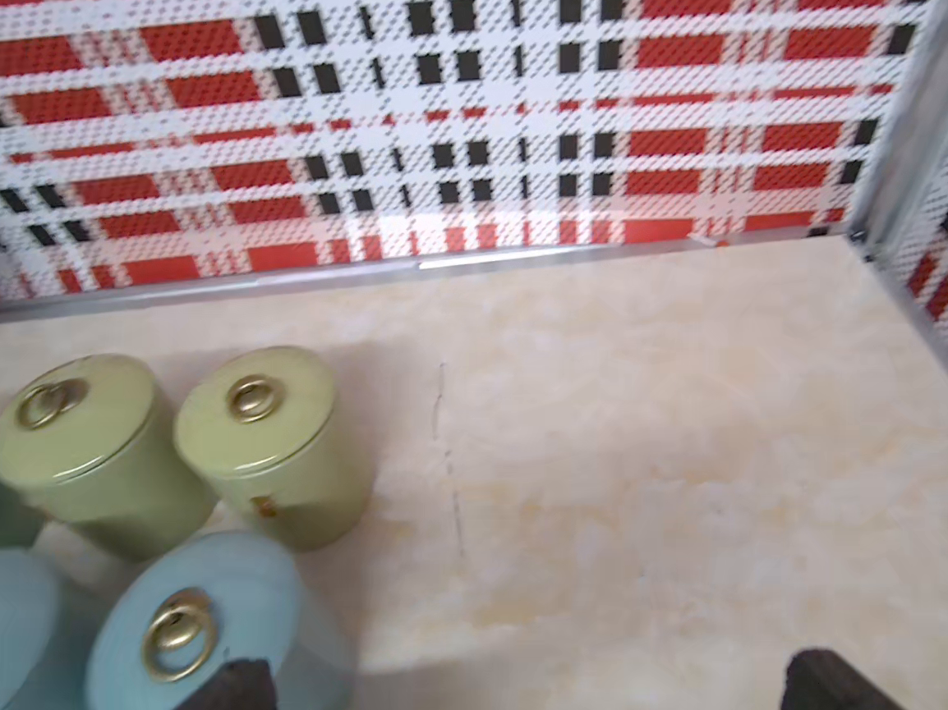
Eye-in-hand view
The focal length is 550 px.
Looking at this frame, how far are the fingertips from the blue canister @ (194,634)? Tell me briefly.

Close to 17.9 cm.

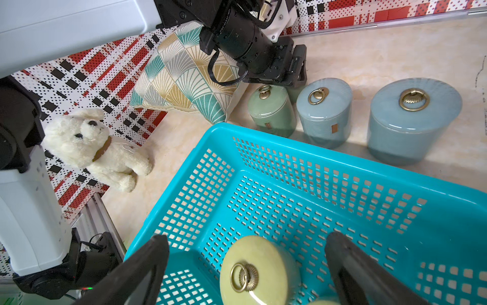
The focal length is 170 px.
Looking at this frame, how far are the fingertips from the turquoise basket @ (316,153)? Tell me briefly.

Close to 14.6 cm.

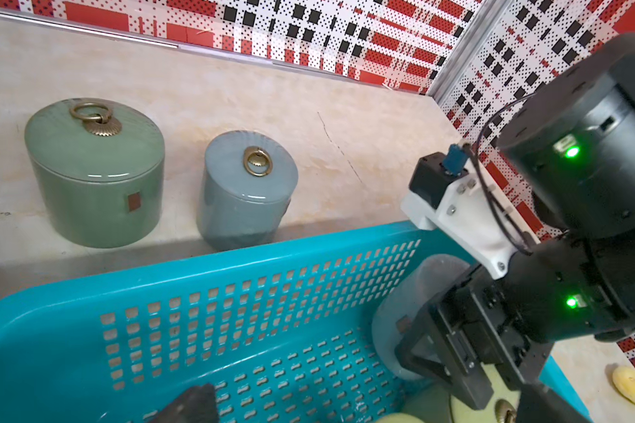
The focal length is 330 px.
Looking at this frame, how far are the fingertips from the pale grey-blue tea canister @ (398,302)? Tell me briefly.

Close to 19.4 cm.

